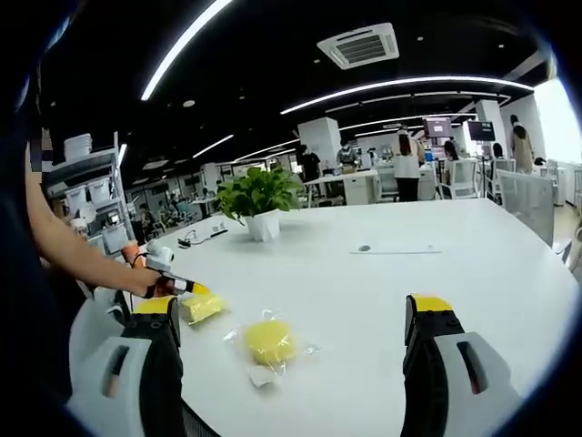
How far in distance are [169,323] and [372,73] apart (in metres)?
4.04

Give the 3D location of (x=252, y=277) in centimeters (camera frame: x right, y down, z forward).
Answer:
(-12.1, 18.8, 54.8)

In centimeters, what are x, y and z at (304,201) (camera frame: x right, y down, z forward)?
(24.6, -28.0, 408.1)

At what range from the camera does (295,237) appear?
0.81 m

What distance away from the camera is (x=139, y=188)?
14.842 ft

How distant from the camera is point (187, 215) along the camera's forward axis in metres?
5.01

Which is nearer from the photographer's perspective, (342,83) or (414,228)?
(414,228)

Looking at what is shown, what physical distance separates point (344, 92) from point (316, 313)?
164.10 inches

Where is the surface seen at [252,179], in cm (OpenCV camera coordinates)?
(-16.3, -14.2, 75.6)

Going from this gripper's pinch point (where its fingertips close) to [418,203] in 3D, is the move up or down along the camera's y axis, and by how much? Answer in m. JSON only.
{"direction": "up", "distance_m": 0.117}

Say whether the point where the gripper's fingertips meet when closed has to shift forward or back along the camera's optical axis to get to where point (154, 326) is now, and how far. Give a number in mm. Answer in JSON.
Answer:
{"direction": "back", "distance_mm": 65}

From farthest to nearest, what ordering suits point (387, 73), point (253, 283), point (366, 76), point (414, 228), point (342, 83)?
point (342, 83) > point (366, 76) > point (387, 73) > point (414, 228) > point (253, 283)

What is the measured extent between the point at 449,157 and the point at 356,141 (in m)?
4.09

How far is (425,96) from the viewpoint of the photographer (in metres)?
3.57

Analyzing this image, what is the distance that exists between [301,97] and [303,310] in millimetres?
4303

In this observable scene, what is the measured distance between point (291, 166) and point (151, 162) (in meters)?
4.29

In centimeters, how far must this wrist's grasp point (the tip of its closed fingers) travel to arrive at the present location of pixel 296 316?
27.0

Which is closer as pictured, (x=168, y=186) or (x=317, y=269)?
(x=317, y=269)

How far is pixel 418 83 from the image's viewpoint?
9.650ft

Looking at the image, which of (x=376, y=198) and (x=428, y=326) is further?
(x=376, y=198)

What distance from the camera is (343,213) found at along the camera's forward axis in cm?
101.0

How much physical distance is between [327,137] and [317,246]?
520.9 cm

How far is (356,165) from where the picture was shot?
406.8cm

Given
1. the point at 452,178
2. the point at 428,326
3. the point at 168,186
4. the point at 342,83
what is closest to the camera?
the point at 428,326

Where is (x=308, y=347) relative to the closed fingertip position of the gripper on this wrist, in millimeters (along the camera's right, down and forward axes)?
(16, 168, 139)

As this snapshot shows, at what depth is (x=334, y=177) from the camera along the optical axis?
3.42 meters

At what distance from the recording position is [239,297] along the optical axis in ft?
1.48
